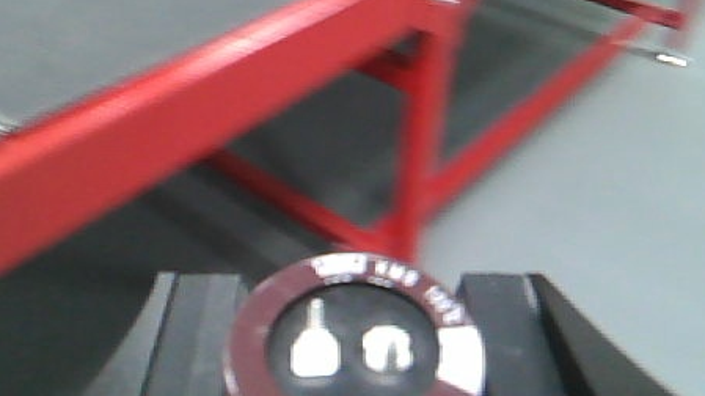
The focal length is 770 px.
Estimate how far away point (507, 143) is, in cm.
169.0
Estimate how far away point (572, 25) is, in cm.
234.7
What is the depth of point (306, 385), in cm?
9.2
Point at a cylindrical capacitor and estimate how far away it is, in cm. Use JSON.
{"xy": [355, 363], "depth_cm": 9.5}
